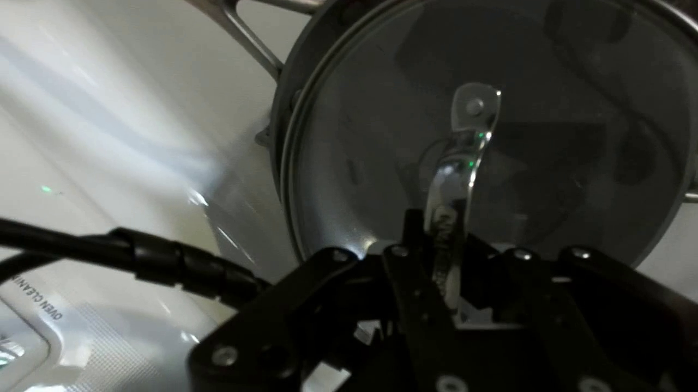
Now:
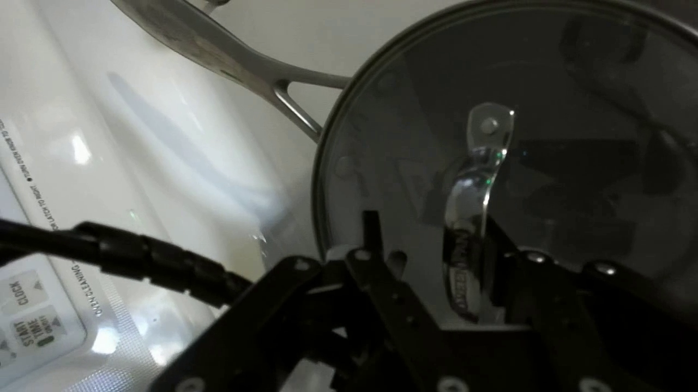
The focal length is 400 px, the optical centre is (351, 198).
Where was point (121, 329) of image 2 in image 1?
[92, 329]
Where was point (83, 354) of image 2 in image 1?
[54, 368]
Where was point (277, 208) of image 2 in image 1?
[216, 171]
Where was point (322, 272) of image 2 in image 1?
on the gripper
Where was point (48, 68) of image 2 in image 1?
out of view
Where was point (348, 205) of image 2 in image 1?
[322, 147]
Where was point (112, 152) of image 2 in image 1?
[10, 125]
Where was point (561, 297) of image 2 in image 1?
on the gripper
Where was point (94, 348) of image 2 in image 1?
[65, 358]
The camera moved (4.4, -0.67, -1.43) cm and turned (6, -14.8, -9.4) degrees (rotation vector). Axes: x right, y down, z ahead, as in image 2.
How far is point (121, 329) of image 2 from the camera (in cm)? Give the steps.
Match in image 1: (92, 329)
Lens distortion: small
With the camera's turn undone = (92, 329) rotated by (-6, 14.8, 9.4) degrees = (196, 325)
Shift in x = 196 - 121 = 75 px
Pixels from centre = 196 - 351 = -155 px
Depth = (focal length · move right - pixels from centre · move ahead) / shift = (400 · 4.4 - (-155) · (-1.43)) / 75 = (1760 - 221.65) / 75 = 1538.35 / 75 = 20.5 cm
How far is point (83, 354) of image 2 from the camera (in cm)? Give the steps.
Match in image 1: (54, 368)
Lens distortion: small
With the camera's turn undone = (54, 368) rotated by (-6, 14.8, 9.4) degrees = (159, 352)
Shift in x = 159 - 83 = 76 px
Pixels from centre = 159 - 351 = -192 px
Depth = (focal length · move right - pixels from centre · move ahead) / shift = (400 · 4.4 - (-192) · (-1.43)) / 76 = (1760 - 274.56) / 76 = 1485.44 / 76 = 19.5 cm
